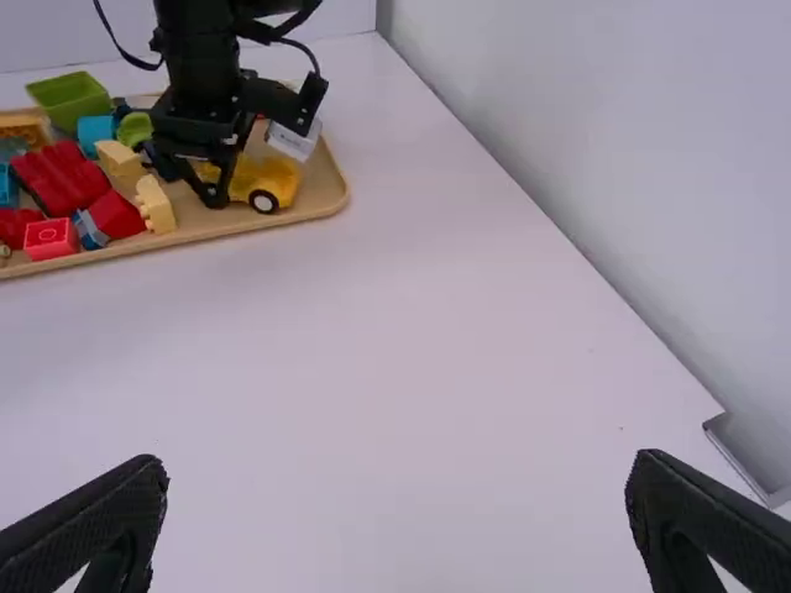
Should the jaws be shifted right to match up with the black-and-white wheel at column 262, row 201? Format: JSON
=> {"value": false}
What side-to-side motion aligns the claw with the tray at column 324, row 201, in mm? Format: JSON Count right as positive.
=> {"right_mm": -75}
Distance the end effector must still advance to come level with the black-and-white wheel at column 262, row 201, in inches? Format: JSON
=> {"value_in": 14.9}
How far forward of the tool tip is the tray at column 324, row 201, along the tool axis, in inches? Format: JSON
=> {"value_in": 16.2}
